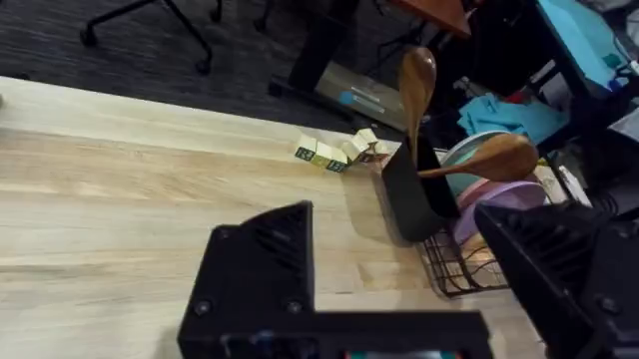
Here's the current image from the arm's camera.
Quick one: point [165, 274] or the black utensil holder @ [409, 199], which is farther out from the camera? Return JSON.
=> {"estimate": "black utensil holder @ [409, 199]"}
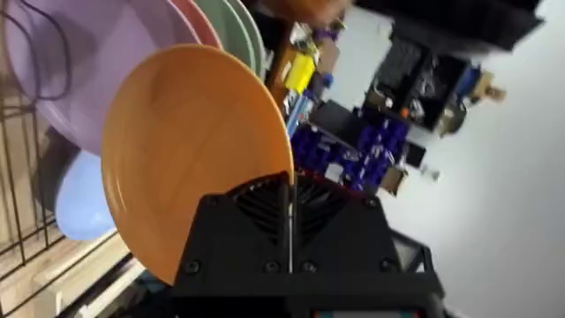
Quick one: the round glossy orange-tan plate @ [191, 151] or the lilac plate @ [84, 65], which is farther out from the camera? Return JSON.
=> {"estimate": "lilac plate"}
